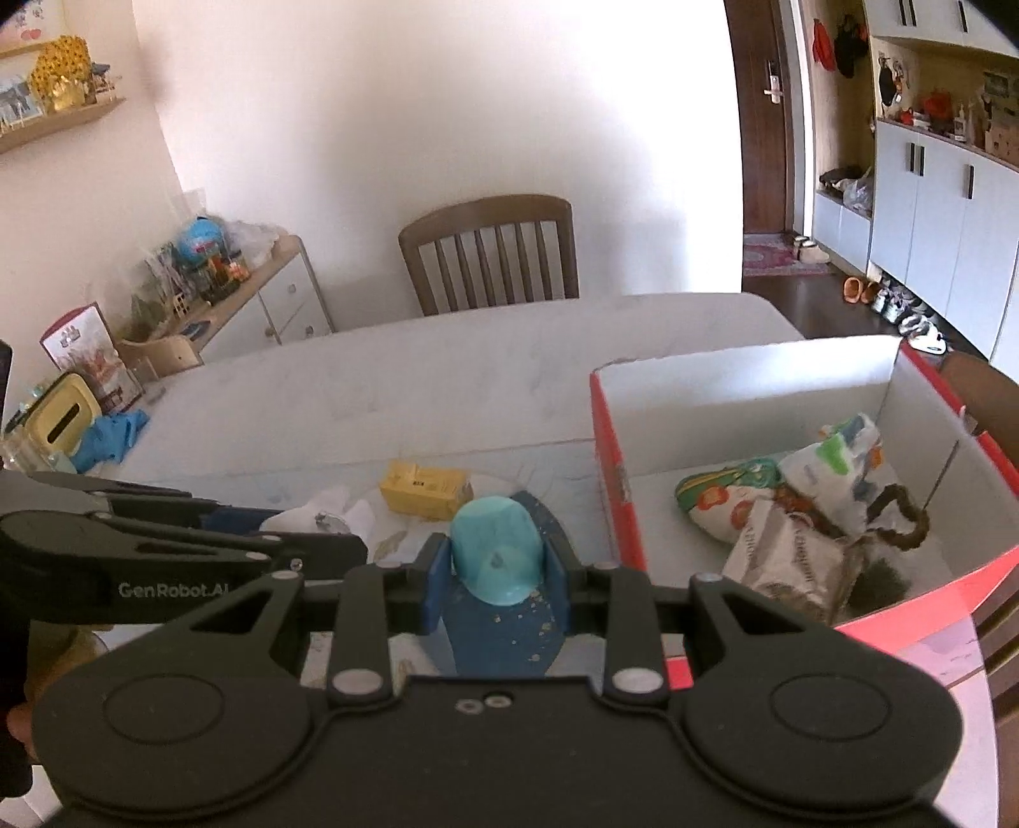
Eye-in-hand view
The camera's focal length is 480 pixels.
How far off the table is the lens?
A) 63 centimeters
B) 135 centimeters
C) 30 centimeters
C) 30 centimeters
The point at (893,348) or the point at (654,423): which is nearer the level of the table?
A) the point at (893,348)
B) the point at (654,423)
B) the point at (654,423)
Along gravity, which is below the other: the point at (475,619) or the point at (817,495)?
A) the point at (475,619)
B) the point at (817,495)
A) the point at (475,619)
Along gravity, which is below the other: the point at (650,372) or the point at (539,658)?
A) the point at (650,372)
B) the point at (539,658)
B) the point at (539,658)
